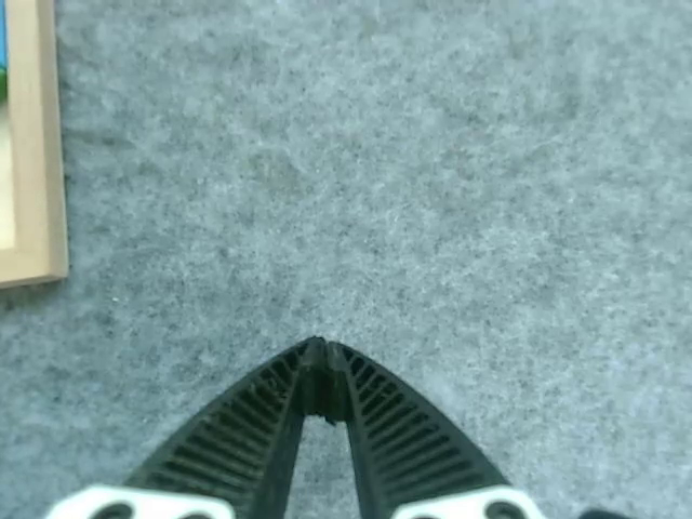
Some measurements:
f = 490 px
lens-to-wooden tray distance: 0.132m
